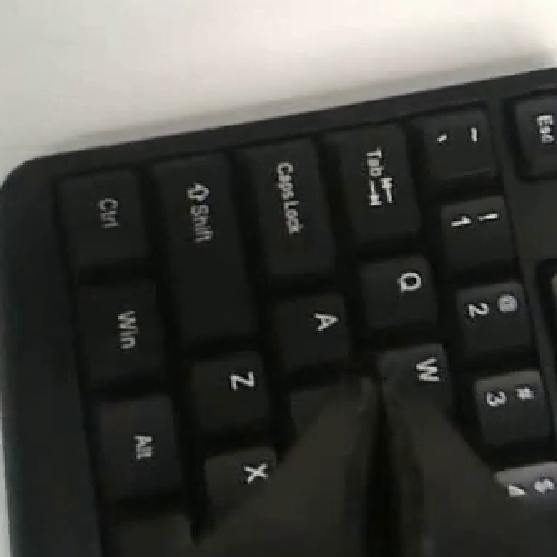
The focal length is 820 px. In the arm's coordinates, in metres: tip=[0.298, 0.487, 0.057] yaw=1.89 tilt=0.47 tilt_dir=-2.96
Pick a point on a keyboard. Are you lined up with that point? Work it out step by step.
Keyboard: at (449, 238)
Where the gripper would land: (348, 430)
Offset right in the picture ≈ 0.019 m
Offset up in the picture ≈ 0.042 m
Picture right, in the arm's axes = (cos(yaw), sin(yaw)) = (cos(1.89), sin(1.89)) = (-0.314, 0.949)
Picture up, in the arm's axes = (-sin(yaw), cos(yaw)) = (-0.949, -0.314)
Move = offset right * picture right + offset up * picture up = 0.019 * (-0.314, 0.949) + 0.042 * (-0.949, -0.314) = (-0.046, 0.005) m
Goal = tip + move = (0.298, 0.487) + (-0.046, 0.005) = (0.252, 0.492) m
Distance to move = sqrt((-0.046)^2 + 0.005^2) = 0.046 m
Lined up (within 0.02 m)? 0.046 >= 0.02, so no
